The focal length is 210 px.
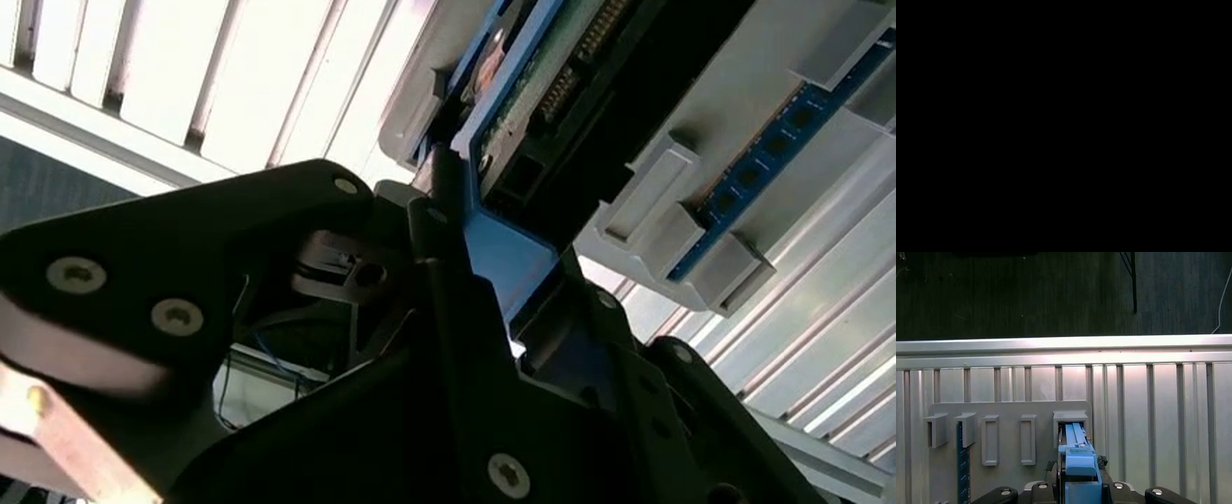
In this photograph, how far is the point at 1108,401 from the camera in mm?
276

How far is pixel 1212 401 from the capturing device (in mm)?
280

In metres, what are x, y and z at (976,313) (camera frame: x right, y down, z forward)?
(-0.449, -0.333, 1.091)

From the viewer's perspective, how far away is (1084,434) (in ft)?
0.657

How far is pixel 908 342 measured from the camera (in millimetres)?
272

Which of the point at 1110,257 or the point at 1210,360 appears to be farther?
the point at 1110,257

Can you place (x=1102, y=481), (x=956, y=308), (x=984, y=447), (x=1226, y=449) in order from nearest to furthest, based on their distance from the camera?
(x=1102, y=481), (x=984, y=447), (x=1226, y=449), (x=956, y=308)

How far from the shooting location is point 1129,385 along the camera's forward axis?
0.911 feet

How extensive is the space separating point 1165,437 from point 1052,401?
6.10 inches

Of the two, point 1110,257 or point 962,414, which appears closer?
point 962,414

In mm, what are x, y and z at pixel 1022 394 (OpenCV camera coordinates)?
(-53, 21, 273)

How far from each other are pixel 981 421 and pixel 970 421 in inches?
0.48

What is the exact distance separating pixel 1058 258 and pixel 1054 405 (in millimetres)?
1066

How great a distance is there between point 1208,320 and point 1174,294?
22.7cm

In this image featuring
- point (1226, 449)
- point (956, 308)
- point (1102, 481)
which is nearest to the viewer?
point (1102, 481)

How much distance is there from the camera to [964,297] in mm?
1092

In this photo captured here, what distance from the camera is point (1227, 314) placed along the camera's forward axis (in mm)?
1123

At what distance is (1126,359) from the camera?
0.279m

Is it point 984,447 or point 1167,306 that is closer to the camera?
point 984,447

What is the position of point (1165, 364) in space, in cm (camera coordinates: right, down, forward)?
(13.4, -1.7, 28.0)

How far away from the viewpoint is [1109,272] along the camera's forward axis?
1.109 metres

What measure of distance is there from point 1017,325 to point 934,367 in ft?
2.829

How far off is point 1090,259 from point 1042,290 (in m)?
0.296
